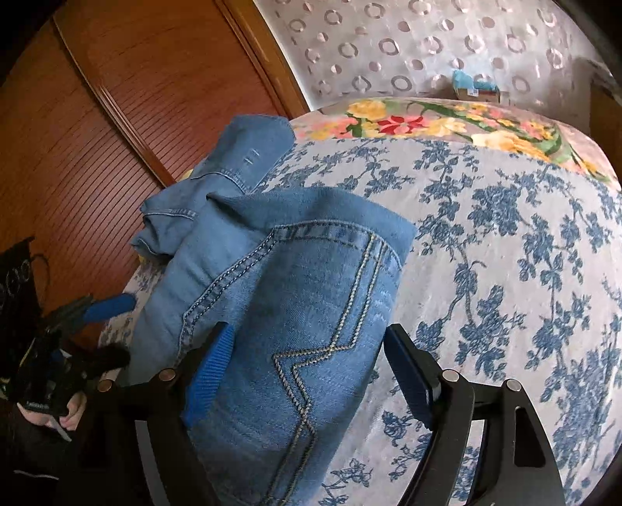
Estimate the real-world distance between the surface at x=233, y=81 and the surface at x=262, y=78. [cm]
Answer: Around 17.8 cm.
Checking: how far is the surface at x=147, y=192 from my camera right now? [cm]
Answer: Around 68.0 cm.
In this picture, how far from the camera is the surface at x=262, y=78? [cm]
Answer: Around 88.0 cm.
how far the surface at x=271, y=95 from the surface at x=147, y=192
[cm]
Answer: Around 75.8 cm.
